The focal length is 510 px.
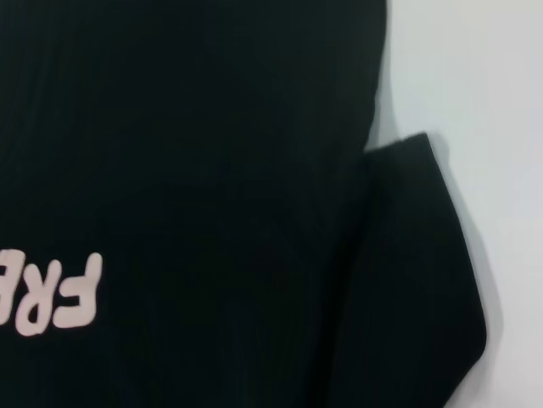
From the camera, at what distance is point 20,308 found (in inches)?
14.20

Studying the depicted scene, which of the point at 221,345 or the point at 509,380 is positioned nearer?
the point at 509,380

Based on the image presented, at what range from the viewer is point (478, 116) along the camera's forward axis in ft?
0.863

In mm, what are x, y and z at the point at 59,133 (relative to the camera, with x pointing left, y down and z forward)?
(172, -56, 411)

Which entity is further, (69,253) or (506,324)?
(69,253)

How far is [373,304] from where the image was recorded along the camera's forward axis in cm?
25.2

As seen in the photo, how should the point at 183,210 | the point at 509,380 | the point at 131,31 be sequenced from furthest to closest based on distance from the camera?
1. the point at 131,31
2. the point at 183,210
3. the point at 509,380

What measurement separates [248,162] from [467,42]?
0.459 feet

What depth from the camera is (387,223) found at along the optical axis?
264 mm

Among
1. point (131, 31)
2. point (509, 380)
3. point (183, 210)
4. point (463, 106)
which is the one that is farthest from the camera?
point (131, 31)

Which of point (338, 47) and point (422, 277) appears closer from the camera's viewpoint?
point (422, 277)

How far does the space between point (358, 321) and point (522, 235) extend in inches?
3.35

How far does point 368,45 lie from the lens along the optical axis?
30.7 cm

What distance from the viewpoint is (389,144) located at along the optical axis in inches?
11.02

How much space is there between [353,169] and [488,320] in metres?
0.102

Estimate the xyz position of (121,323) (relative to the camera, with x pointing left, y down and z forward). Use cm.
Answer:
(9.5, 7.2, 31.6)

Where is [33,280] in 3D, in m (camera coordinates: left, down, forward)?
(0.172, 0.053, 0.365)

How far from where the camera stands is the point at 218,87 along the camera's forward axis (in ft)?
1.148

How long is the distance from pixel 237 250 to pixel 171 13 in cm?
21.1

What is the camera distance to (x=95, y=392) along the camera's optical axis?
0.307 m

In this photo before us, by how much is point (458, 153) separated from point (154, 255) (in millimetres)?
189

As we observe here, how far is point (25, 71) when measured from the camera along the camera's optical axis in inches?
18.24

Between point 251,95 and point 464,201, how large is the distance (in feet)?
0.500
